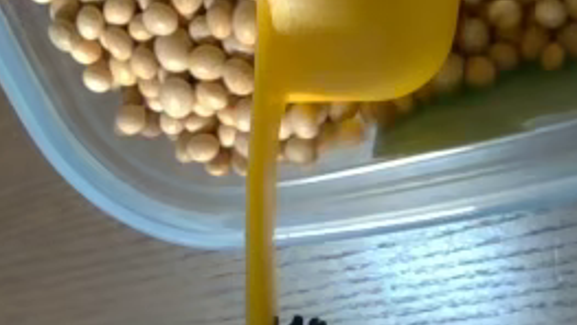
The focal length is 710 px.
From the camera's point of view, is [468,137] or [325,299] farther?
[325,299]

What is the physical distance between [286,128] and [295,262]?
101mm

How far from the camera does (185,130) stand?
5.84 inches

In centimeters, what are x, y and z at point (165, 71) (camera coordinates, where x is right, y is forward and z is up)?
(-2.5, 14.5, 1.9)

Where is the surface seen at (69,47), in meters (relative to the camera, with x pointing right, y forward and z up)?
(-0.044, 0.141, 0.023)

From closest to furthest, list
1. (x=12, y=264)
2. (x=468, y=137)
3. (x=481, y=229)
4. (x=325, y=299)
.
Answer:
(x=468, y=137) < (x=481, y=229) < (x=325, y=299) < (x=12, y=264)

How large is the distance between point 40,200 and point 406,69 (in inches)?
6.94

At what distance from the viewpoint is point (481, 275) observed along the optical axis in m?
0.218

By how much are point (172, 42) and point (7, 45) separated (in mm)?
32

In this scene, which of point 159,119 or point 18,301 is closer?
point 159,119

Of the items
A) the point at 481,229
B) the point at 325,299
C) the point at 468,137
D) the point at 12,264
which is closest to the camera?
the point at 468,137

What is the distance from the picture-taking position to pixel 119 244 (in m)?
0.247

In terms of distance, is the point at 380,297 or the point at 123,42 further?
the point at 380,297

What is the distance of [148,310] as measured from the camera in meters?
0.258

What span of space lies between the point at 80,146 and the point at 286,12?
0.061 meters

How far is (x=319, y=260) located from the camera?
22.9 cm

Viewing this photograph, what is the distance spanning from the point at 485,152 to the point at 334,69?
37 mm

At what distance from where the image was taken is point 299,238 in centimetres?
13.8

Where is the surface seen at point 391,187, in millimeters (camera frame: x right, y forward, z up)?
(19, 133, -5)

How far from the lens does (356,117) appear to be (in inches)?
5.47

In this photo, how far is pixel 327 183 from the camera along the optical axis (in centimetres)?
13.7

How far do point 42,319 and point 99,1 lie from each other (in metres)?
0.174

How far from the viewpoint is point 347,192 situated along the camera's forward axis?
13.6 cm
